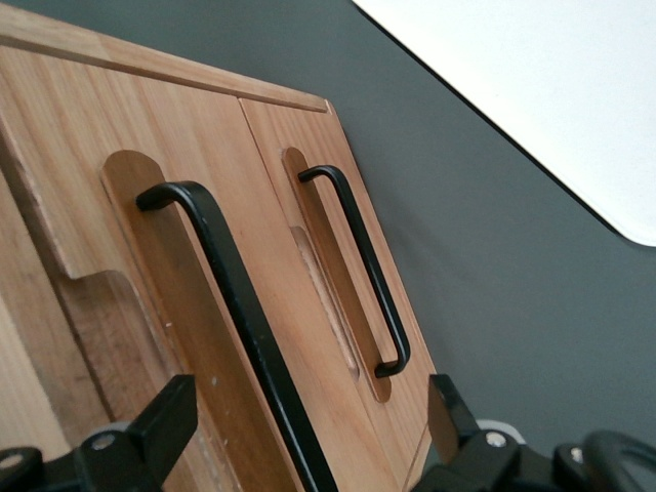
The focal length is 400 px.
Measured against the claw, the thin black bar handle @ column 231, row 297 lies left.
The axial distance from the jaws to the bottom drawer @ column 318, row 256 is 140 millimetres.
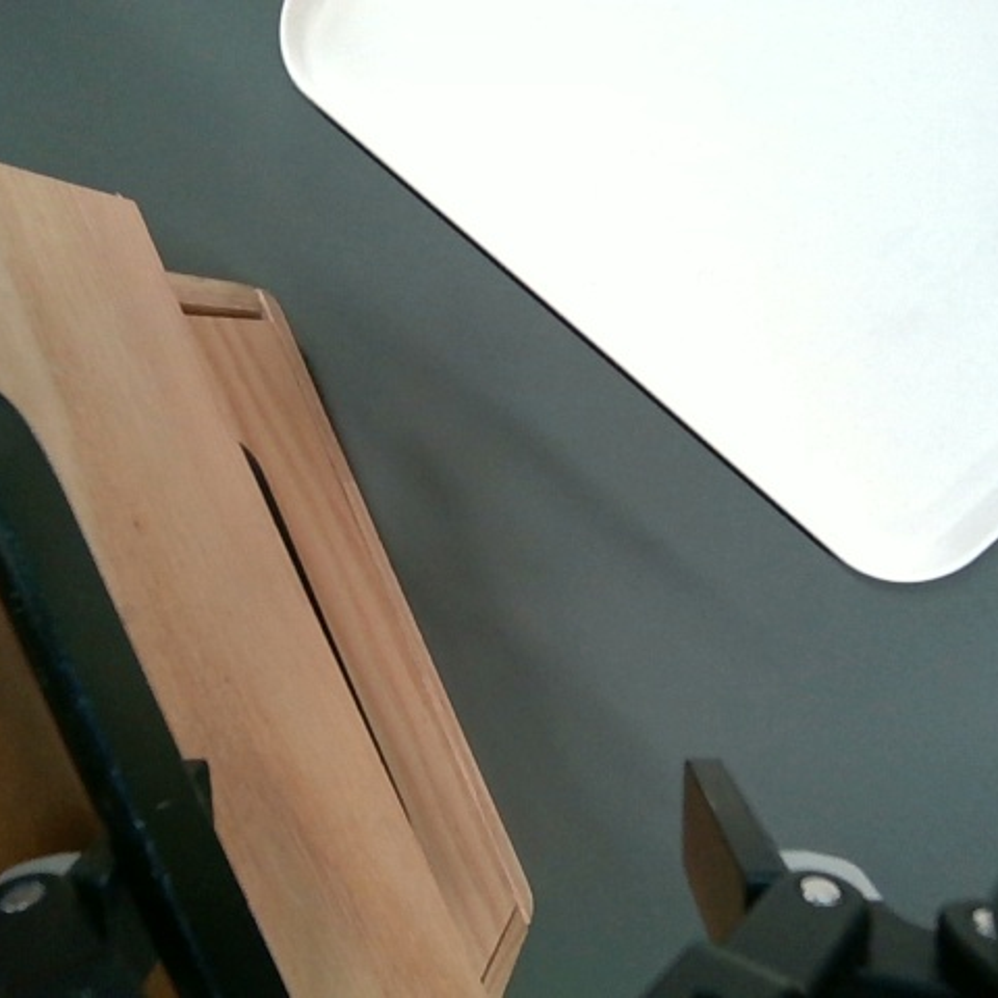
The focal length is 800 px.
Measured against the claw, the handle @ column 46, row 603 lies left.
